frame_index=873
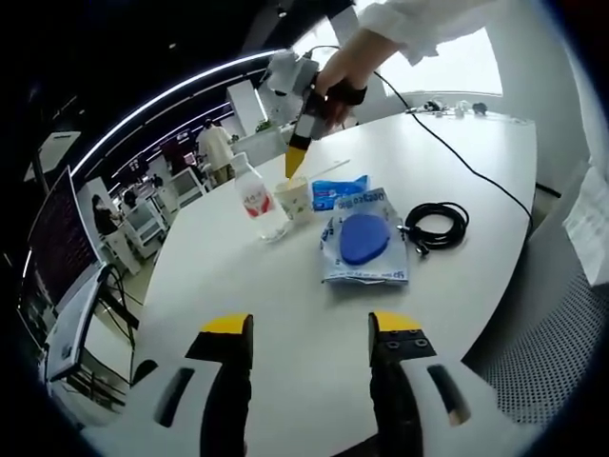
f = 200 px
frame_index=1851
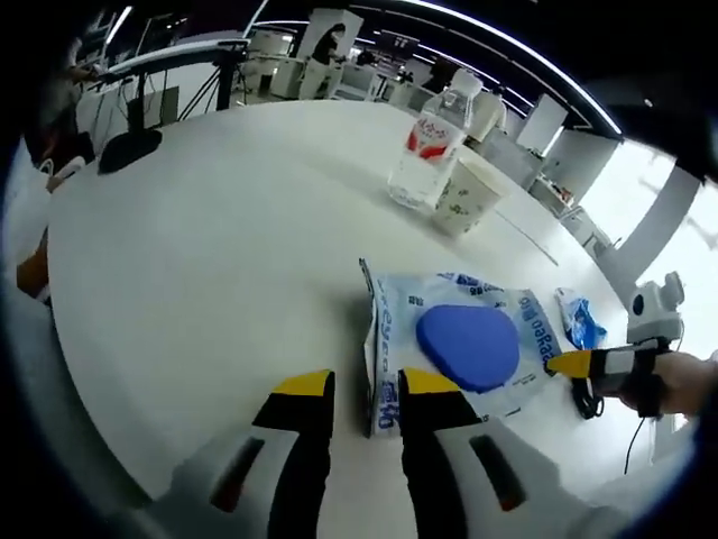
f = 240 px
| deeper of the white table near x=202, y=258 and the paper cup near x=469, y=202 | paper cup |
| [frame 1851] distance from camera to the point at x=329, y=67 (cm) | 244.1 |
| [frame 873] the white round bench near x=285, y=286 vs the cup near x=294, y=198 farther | cup |
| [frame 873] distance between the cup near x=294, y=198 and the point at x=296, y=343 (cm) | 25.0 |
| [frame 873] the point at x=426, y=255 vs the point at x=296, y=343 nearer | point at x=296, y=343 |
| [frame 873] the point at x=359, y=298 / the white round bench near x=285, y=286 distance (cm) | 10.9 |
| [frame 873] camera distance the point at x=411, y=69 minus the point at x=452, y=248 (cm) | 156.6 |
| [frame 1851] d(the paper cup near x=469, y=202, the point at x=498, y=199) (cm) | 3.4 |
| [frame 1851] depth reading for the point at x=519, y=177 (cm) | 128.8 |
